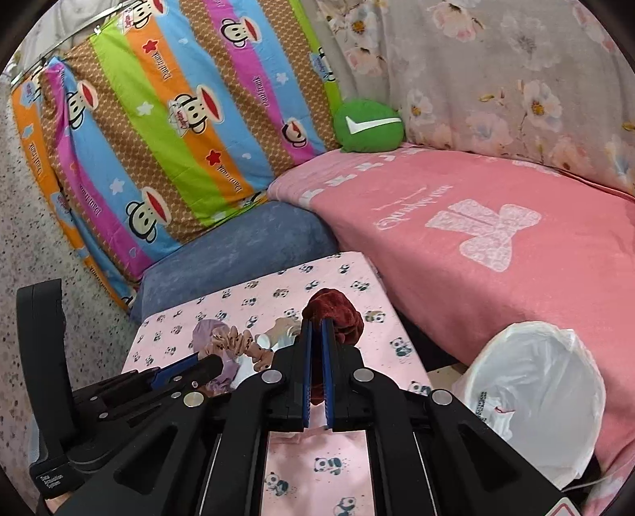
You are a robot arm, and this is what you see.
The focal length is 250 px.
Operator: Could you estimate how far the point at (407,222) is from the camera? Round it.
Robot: The camera is 54 centimeters from the point at (407,222).
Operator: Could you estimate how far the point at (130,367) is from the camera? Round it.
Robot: The camera is 46 centimeters from the point at (130,367).
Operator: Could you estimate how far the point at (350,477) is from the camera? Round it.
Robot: The camera is 21 centimeters from the point at (350,477).
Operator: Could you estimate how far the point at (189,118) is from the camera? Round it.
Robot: The camera is 77 centimeters from the point at (189,118).
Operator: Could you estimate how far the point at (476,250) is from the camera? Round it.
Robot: The camera is 40 centimeters from the point at (476,250).
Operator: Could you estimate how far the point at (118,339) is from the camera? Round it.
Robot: The camera is 71 centimeters from the point at (118,339).
